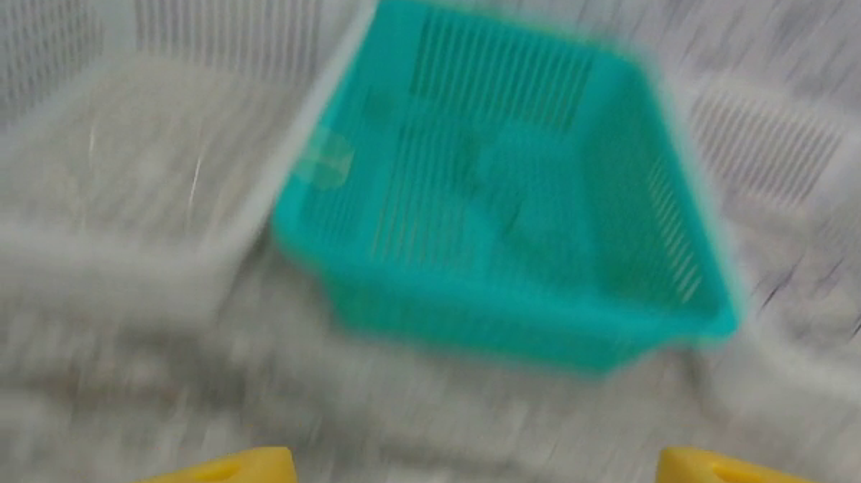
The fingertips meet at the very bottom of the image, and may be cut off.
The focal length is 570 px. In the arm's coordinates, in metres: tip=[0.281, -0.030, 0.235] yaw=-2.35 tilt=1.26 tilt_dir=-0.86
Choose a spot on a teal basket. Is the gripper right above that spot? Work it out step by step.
Teal basket: at (503, 331)
Going straight down, the gripper lands: below the image
Gap right in the image ≈ 0.057 m
Gap up in the image ≈ 0.170 m
Image right, in the arm's axes = (cos(yaw), sin(yaw)) = (cos(-2.35), sin(-2.35)) = (-0.703, -0.711)
Image up, in the arm's axes = (-sin(yaw), cos(yaw)) = (0.711, -0.703)
Move = gap right × image right + gap up × image up = 0.057 × (-0.703, -0.711) + 0.170 × (0.711, -0.703) = (0.081, -0.160) m
New position = tip + move = (0.281, -0.030) + (0.081, -0.160) = (0.362, -0.190) m
Length of the move = √(0.081² + (-0.160)²) = 0.179 m
Lined up (within 0.02 m)? 0.179 ≥ 0.02, so no
